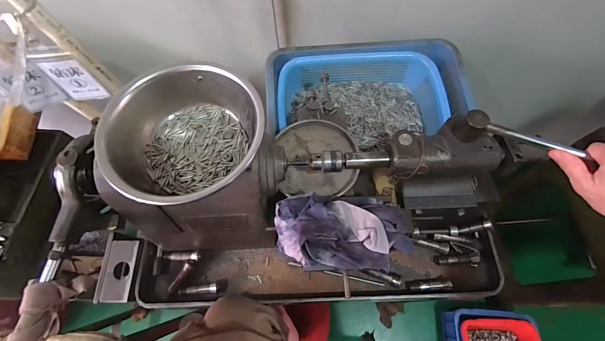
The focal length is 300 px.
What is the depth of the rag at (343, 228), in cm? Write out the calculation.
Opposite edges: (275, 229), (409, 238)
Actual span ~ 17.7 cm
Span in the image = sqrt((409 - 275)**2 + (238 - 229)**2) = 134 px
Distance = focal length * actual span / span in the image = 300 * 17.7 / 134 = 39.6 cm
